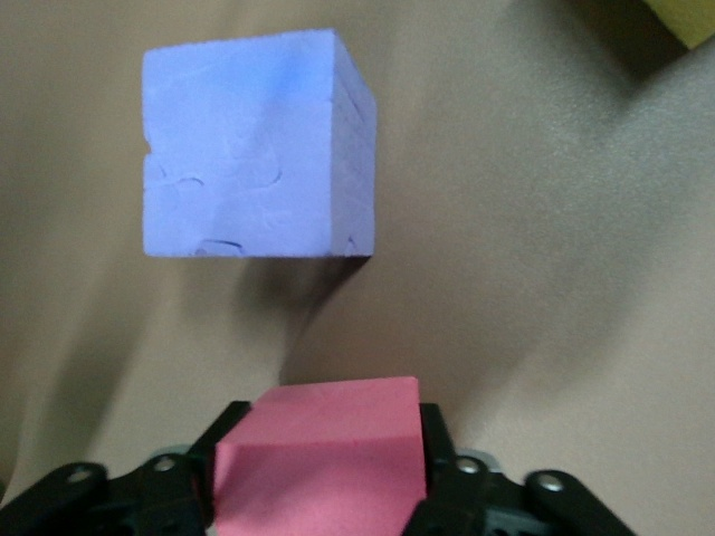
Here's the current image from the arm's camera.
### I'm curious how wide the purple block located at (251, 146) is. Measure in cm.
7.7

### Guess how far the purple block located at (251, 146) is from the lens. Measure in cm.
12.0

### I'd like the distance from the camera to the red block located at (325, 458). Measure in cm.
11.4

